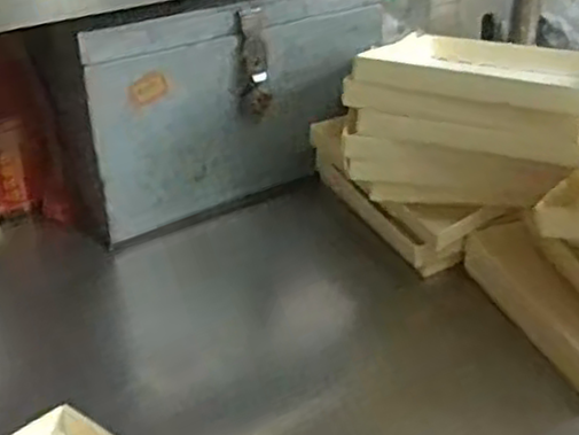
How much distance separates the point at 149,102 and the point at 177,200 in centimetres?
12.7

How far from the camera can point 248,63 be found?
861mm

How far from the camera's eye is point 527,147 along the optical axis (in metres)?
0.715

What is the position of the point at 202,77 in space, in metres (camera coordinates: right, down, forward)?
(-0.090, -0.145, 0.854)

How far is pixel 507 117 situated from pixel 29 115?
1.727ft

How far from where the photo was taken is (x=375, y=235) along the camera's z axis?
911 mm

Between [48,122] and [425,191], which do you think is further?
[48,122]

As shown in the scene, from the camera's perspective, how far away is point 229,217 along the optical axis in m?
0.993

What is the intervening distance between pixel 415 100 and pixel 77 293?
0.507 metres

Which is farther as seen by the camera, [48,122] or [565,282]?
[48,122]

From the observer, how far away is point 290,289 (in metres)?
1.153

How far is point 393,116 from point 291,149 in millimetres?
222

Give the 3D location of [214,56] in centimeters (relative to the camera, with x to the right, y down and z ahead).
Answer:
(-7.6, -16.6, 84.6)

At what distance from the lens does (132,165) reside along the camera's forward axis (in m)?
0.873

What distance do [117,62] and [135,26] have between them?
0.039 meters

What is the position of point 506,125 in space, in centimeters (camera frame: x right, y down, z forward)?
(19.4, -8.1, 71.5)

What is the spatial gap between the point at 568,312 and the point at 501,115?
0.191m

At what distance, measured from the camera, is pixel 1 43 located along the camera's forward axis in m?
0.898

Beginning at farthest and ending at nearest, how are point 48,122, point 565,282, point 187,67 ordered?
point 48,122 → point 187,67 → point 565,282

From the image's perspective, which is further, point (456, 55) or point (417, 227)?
point (456, 55)

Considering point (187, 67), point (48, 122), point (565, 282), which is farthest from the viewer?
point (48, 122)

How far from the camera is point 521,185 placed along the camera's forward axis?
750 mm

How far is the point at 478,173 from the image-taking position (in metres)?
0.762
